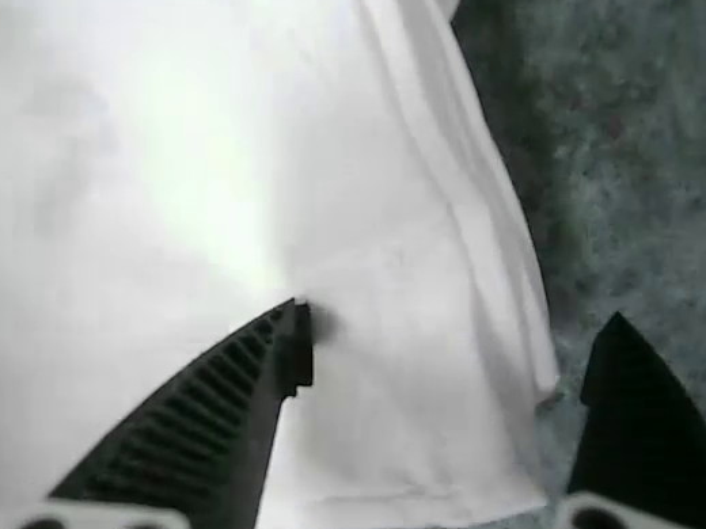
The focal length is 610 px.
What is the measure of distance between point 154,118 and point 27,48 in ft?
0.10

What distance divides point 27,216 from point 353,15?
8.8cm

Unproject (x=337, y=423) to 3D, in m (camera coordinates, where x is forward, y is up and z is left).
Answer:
(0.152, -0.039, 0.004)

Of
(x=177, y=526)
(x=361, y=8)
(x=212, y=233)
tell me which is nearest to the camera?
(x=177, y=526)

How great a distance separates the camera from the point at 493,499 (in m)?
0.15

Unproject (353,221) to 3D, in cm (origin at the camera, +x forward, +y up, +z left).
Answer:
(12.9, 0.9, 0.0)

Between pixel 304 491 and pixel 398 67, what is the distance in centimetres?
10.8

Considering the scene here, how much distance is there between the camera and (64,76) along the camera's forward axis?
0.421ft

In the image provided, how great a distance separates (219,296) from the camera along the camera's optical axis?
0.14 metres

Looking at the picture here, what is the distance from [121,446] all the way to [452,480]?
0.281ft

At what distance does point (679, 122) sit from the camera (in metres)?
0.12

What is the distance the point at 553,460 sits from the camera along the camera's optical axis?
151 mm

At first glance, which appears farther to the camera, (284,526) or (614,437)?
(284,526)

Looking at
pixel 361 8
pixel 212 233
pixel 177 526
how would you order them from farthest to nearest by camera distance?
1. pixel 212 233
2. pixel 361 8
3. pixel 177 526

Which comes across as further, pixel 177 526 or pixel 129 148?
pixel 129 148

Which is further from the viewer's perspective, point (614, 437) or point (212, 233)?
point (212, 233)

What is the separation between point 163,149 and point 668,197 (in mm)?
104

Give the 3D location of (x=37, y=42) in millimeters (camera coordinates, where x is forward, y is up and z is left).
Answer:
(126, 46, 65)

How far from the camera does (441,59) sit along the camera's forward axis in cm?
11.4

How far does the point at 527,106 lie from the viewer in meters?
0.12

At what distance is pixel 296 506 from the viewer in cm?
16.3

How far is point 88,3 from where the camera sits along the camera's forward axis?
12.0cm

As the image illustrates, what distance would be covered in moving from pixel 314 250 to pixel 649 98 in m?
0.07
